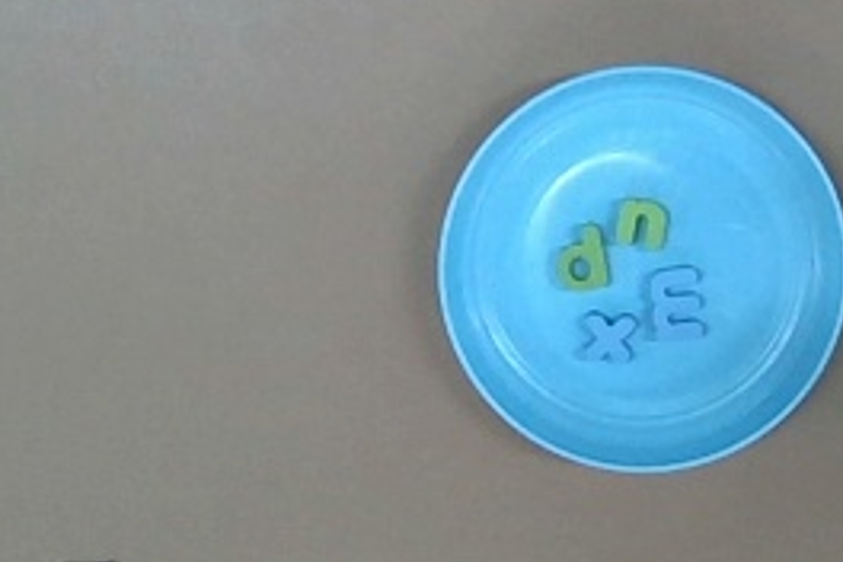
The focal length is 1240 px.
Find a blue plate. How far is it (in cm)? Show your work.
Pixel: (643, 273)
Edge pixels: (643, 68), (643, 470)
Apparent size = 470 - 68 = 402 px
Actual size ≈ 19.8 cm
Depth = focal length · actual size / apparent size = 1240 · 19.8 / 402 = 61.1 cm
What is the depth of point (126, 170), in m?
0.622
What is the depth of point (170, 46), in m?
0.616
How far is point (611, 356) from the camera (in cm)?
62.5
